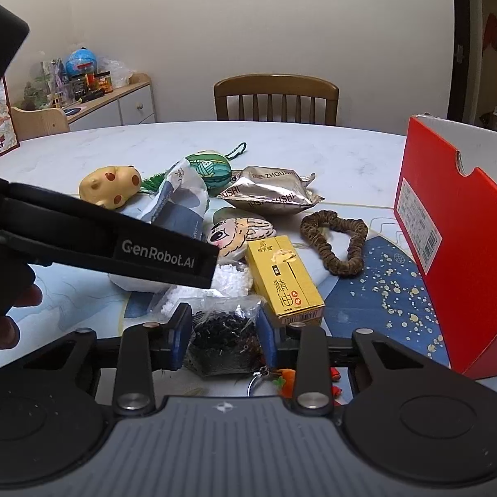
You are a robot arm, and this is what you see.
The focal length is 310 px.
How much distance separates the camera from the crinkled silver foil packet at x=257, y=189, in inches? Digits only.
11.0
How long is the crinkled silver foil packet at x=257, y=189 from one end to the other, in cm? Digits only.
8.9
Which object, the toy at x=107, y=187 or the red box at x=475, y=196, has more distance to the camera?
toy
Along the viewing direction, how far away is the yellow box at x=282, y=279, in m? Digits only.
0.207
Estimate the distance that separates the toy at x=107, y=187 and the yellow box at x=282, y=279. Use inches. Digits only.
8.7
